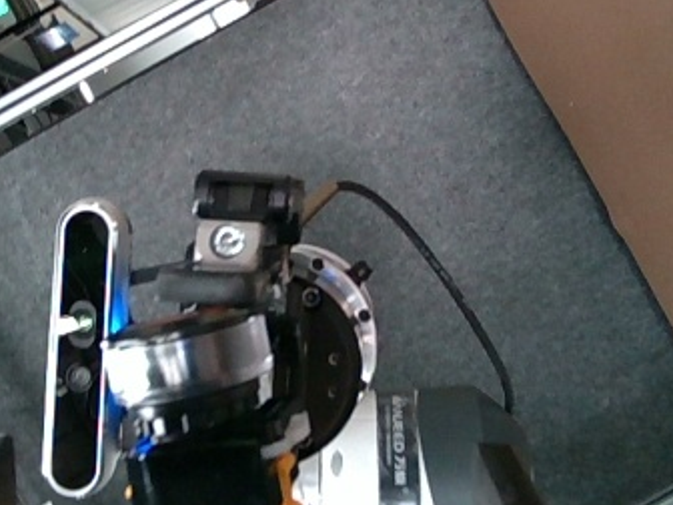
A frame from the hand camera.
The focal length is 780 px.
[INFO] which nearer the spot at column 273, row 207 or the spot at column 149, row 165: the spot at column 273, row 207
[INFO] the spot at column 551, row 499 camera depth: 1.45 m
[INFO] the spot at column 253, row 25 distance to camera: 1.35 m
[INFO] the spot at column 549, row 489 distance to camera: 1.44 m
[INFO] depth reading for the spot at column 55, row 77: 1.28 m
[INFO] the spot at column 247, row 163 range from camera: 1.39 m
